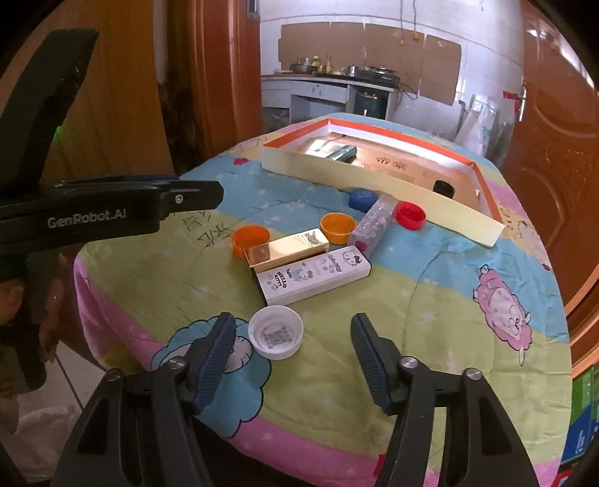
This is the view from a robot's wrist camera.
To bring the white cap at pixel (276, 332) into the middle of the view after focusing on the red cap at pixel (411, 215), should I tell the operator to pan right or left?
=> left
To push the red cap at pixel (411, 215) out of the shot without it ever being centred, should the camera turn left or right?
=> left
